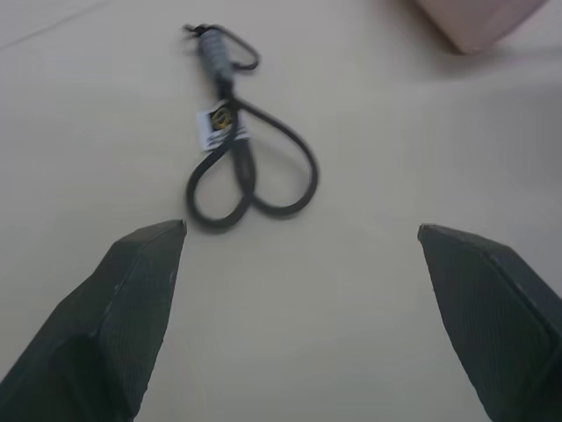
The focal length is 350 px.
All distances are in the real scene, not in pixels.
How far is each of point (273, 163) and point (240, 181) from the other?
0.024 metres

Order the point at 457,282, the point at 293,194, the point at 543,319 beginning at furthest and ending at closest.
the point at 293,194 > the point at 457,282 > the point at 543,319

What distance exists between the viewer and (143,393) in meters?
0.070

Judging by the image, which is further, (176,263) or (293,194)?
(293,194)

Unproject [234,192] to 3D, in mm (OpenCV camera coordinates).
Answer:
(-26, -11, 196)

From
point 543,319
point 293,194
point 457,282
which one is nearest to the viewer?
point 543,319

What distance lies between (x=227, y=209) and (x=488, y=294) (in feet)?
0.465

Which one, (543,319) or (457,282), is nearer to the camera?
(543,319)

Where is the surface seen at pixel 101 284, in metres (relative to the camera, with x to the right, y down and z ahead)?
(-0.033, 0.013, 0.063)

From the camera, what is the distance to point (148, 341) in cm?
7.2

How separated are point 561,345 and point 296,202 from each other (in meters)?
0.145

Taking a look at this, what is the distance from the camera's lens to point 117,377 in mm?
61

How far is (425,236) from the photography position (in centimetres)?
9.7

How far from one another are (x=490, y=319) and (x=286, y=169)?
14.9 cm

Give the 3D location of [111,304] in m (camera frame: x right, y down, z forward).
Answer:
(-0.029, 0.016, 0.060)

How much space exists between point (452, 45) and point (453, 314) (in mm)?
261

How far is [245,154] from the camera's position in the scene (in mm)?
201

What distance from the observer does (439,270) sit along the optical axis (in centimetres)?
8.9

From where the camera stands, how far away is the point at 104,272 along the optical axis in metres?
0.066

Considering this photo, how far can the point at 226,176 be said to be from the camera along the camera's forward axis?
0.199 metres

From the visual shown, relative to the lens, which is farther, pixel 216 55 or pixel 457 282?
pixel 216 55

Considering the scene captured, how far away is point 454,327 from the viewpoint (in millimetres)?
80

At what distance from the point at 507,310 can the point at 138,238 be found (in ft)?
0.254
